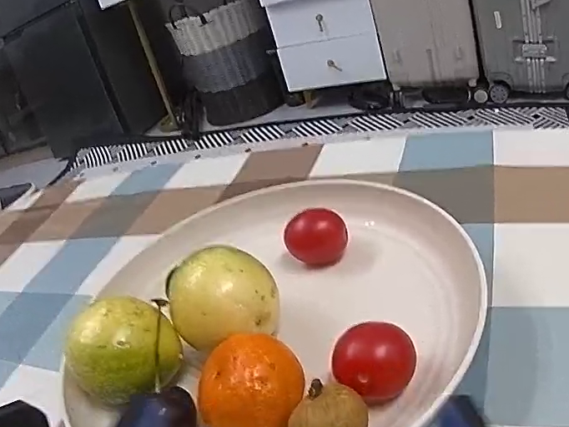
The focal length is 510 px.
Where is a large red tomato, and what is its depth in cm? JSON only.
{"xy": [371, 357], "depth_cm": 17.6}
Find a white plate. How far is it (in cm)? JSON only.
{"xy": [413, 270], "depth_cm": 24.1}
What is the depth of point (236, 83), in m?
1.719
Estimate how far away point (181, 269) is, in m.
0.216
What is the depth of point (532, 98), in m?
1.400
